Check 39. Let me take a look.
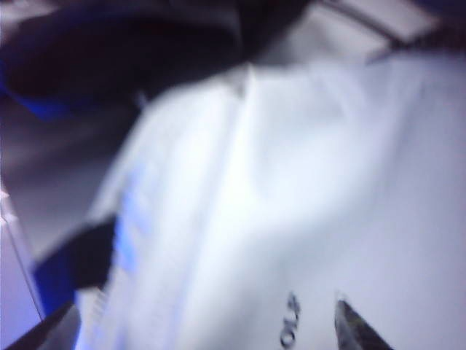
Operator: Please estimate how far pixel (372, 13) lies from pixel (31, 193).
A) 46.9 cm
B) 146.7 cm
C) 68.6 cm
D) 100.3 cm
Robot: A) 46.9 cm
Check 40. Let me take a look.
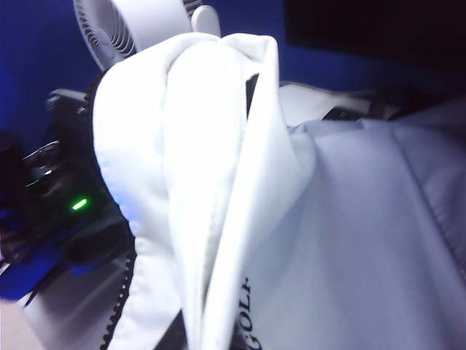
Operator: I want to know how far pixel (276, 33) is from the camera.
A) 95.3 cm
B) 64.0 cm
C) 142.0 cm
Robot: B) 64.0 cm
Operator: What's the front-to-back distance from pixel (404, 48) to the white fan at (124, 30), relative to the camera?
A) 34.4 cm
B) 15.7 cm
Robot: B) 15.7 cm
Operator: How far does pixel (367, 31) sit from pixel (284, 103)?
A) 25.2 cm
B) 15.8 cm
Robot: A) 25.2 cm
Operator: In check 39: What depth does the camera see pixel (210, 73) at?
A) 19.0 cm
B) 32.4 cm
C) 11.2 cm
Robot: B) 32.4 cm
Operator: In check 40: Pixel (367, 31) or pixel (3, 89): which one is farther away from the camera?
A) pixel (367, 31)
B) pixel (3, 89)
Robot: B) pixel (3, 89)
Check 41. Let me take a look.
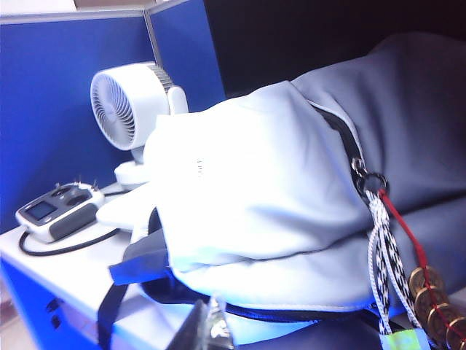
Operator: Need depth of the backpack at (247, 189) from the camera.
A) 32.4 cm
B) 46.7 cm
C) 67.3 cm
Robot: A) 32.4 cm
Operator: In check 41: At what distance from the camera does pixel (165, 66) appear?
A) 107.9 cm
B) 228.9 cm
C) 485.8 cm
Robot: A) 107.9 cm
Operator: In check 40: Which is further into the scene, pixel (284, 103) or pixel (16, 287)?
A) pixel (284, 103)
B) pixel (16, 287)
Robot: A) pixel (284, 103)
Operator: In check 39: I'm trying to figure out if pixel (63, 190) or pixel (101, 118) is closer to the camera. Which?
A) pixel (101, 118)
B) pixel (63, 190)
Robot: B) pixel (63, 190)
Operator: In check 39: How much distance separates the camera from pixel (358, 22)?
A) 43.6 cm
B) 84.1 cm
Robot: A) 43.6 cm
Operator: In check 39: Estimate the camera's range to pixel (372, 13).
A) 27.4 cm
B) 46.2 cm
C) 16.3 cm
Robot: B) 46.2 cm
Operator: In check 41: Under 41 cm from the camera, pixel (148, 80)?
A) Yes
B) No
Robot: B) No
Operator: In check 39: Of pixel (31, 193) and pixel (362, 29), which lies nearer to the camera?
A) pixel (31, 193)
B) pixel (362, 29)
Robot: A) pixel (31, 193)
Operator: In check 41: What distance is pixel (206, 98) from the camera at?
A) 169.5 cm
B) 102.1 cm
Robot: B) 102.1 cm
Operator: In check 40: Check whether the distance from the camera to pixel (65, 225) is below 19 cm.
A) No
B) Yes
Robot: A) No
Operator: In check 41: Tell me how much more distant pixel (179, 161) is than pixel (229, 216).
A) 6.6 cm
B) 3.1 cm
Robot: A) 6.6 cm
